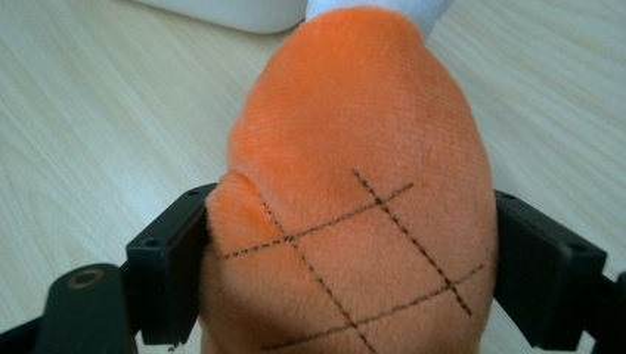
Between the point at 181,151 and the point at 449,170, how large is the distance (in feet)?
0.50

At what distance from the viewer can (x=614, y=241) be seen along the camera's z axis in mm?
152

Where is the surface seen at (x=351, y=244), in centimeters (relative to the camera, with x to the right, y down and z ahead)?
(0.7, 1.2, 5.8)

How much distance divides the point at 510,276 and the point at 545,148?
12.3cm

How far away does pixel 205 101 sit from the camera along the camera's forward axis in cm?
18.3

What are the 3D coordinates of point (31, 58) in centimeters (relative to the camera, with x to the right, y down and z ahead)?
(-17.4, -7.4, 19.8)

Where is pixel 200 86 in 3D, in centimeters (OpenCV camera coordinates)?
(-6.5, -5.2, 18.6)

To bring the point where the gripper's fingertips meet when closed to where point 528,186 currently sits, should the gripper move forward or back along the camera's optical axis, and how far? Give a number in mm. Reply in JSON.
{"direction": "forward", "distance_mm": 48}

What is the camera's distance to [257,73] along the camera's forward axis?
185 millimetres

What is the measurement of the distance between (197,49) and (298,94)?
157mm

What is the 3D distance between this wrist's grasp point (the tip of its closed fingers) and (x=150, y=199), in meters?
0.11

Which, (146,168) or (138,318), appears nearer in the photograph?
(138,318)

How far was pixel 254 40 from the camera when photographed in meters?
0.19

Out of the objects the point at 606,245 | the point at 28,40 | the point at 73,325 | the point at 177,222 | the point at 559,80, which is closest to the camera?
the point at 73,325

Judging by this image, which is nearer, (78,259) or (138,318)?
(138,318)

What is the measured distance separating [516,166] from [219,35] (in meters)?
0.18

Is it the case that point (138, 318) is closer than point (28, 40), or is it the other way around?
point (138, 318)

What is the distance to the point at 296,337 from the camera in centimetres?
6.2

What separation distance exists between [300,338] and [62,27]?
0.24 meters

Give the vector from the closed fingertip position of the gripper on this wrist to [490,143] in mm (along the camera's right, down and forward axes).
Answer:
(84, -24, 55)

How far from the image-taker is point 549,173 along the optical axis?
162 mm

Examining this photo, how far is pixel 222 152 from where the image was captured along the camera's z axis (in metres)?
0.17

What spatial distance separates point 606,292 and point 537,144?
12.6cm

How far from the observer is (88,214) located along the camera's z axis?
0.17 metres

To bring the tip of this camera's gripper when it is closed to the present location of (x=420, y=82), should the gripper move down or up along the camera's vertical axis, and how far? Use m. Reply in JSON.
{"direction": "up", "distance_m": 0.025}

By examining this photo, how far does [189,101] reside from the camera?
18.4 cm

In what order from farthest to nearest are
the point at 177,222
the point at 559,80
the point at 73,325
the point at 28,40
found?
the point at 28,40
the point at 559,80
the point at 177,222
the point at 73,325
